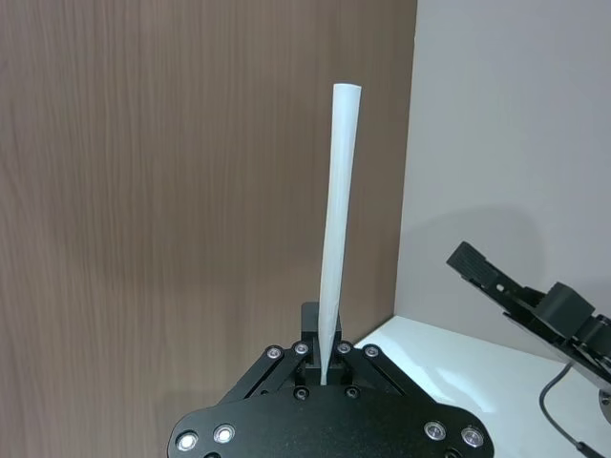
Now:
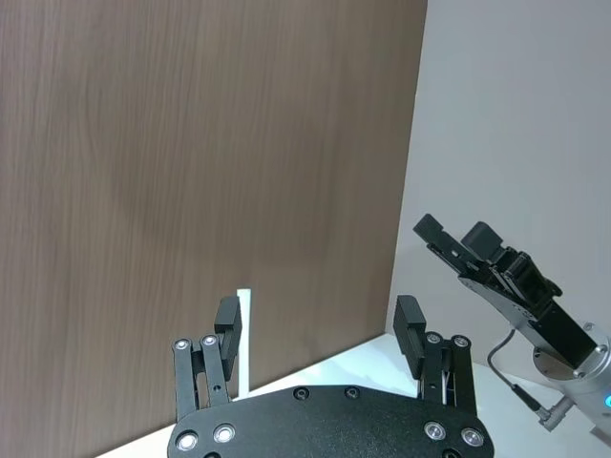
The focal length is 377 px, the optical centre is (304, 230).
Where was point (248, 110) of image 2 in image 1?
[220, 102]
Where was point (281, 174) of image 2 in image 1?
[267, 172]
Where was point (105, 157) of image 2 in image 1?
[38, 196]
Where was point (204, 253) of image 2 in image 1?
[186, 282]
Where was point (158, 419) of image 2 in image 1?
out of view
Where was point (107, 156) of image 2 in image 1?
[40, 193]
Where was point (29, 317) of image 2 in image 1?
out of view
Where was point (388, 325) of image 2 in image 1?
[397, 306]
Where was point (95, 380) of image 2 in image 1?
out of view
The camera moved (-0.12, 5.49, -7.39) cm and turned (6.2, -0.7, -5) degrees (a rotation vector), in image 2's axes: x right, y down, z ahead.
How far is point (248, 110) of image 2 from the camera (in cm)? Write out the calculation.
Match in image 1: (220, 102)
Lens distortion: small
Corrected for the turn = (220, 102) rotated by (-6.2, 0.7, 5) degrees = (237, 140)
Disparity in y = 140 - 110 = 30 px
Pixels from centre = 140 - 230 = -90 px
Depth = (focal length * move down - pixels from centre * move ahead) / disparity = (377 * 5.49 - (-90) * (-7.39)) / 30 = (2069.73 - 665.1) / 30 = 1404.63 / 30 = 46.8 cm
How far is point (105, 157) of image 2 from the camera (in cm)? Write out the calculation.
Match in image 1: (38, 196)
Lens distortion: small
Corrected for the turn = (38, 196) rotated by (-6.2, 0.7, 5) degrees = (49, 214)
Disparity in y = 214 - 157 = 57 px
Pixels from centre = 214 - 230 = -16 px
Depth = (focal length * move down - pixels from centre * move ahead) / disparity = (377 * 5.49 - (-16) * (-7.39)) / 57 = (2069.73 - 118.24) / 57 = 1951.49 / 57 = 34.2 cm
